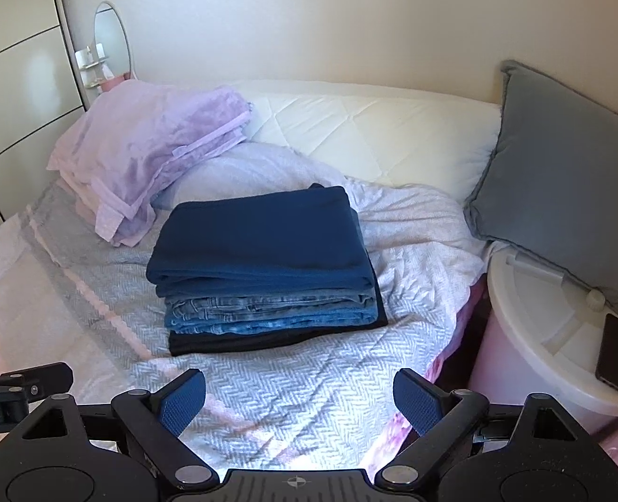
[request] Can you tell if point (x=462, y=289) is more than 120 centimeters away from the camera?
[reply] no
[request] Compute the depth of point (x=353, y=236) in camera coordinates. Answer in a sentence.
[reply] Point (x=353, y=236) sits about 52.1 centimeters away.
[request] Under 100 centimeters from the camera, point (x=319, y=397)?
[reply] yes
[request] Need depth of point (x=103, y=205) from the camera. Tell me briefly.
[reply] 72.3 centimeters, roughly.
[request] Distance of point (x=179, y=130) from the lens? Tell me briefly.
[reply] Roughly 77.1 centimeters.
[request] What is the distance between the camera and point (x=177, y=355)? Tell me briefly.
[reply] Close to 51.6 centimeters.
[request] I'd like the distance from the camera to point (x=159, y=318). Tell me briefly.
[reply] Roughly 58.2 centimeters from the viewpoint.
